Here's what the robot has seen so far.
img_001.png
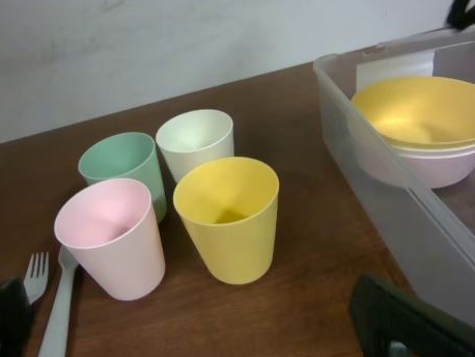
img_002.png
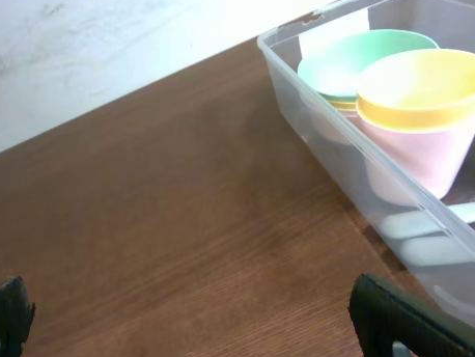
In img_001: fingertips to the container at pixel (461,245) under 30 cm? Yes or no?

Yes

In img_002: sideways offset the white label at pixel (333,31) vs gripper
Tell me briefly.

Maybe 15.3 cm to the right.

